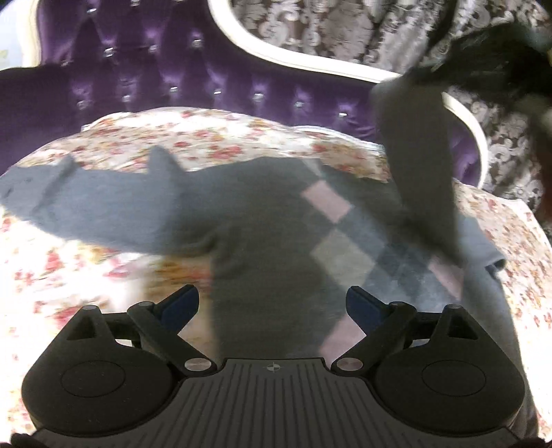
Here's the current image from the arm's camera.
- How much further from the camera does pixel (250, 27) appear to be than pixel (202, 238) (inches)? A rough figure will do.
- 9 inches
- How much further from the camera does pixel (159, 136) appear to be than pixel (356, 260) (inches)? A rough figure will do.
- 5 inches
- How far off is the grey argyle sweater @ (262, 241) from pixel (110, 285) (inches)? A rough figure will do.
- 5 inches
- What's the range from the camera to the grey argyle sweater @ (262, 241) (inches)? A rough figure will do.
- 9 inches
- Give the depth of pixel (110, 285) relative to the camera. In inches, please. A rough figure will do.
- 7 inches
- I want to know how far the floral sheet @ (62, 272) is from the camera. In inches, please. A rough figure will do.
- 6 inches
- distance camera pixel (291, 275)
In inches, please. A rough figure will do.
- 8 inches
